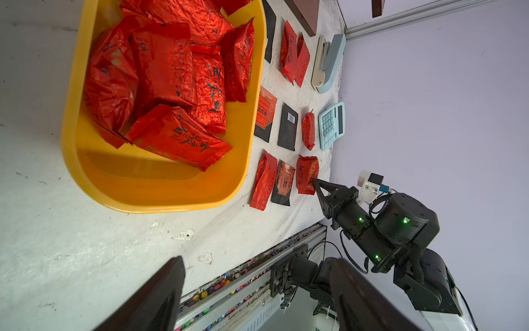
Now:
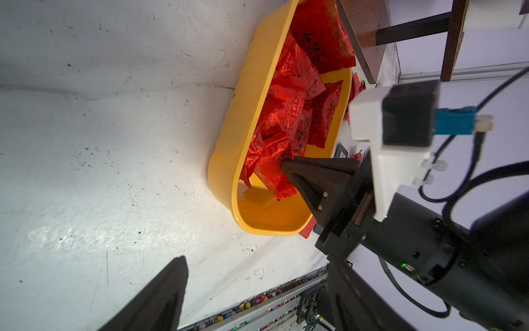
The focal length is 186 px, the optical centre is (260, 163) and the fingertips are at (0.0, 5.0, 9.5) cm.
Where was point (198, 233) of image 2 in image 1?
[86, 229]
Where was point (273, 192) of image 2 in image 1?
[191, 165]
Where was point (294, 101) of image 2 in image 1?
[177, 50]
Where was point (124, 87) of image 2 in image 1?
out of view
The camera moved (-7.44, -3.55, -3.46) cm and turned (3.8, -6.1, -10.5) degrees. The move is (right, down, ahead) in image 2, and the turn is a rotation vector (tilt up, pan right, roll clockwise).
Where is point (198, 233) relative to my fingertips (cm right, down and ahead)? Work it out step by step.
Same point in image 1: (86, 229)
Lens distortion: small
With the camera's turn undone = (86, 229) rotated by (-3.8, 6.1, 10.5) degrees = (108, 207)
Parallax in x = 108 - 198 = -90 px
Pixels from centre = 108 - 260 = -152 px
Depth = (focal length · move right - pixels from centre · move ahead) / parallax = (186 · (-7.44) - (-152) · (-3.46)) / (-90) = (-1383.84 - 525.92) / (-90) = -1909.76 / (-90) = 21.2 cm
Right of the camera ≈ -7.0 cm
Down from the camera ≈ 7.5 cm
From the fingertips = (right, down, depth) - fingertips = (-7.0, 7.5, 21.2) - (0.0, 5.0, 9.5) = (-7.0, 2.5, 11.7) cm
Between the fingers? no
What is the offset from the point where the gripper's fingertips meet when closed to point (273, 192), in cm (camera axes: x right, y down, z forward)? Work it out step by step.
Same point in image 1: (191, 165)
Lens distortion: small
With the camera's turn undone = (191, 165) rotated by (-3.8, 6.1, 10.5) degrees = (212, 167)
Parallax in x = 212 - 273 = -61 px
Pixels from centre = 212 - 260 = -48 px
Depth = (focal length · move right - pixels from centre · move ahead) / parallax = (186 · (-7.44) - (-48) · (-3.46)) / (-61) = (-1383.84 - 166.08) / (-61) = -1549.92 / (-61) = 25.4 cm
Right of the camera ≈ 1.8 cm
Down from the camera ≈ 3.7 cm
From the fingertips = (right, down, depth) - fingertips = (1.8, 3.7, 25.4) - (0.0, 5.0, 9.5) = (1.8, -1.3, 15.9) cm
Between the fingers? no
